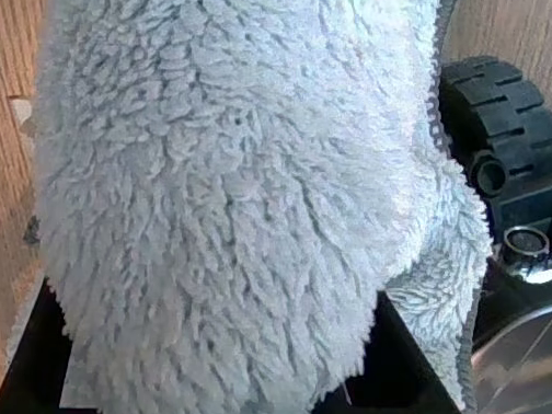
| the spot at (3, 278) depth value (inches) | 21 |
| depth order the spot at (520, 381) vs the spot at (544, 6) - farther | spot at (544, 6) |
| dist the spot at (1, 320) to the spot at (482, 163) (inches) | 15 |
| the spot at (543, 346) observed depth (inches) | 16 |
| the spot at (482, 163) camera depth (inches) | 19 |
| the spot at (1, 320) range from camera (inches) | 22 |
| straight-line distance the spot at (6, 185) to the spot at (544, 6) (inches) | 17 |
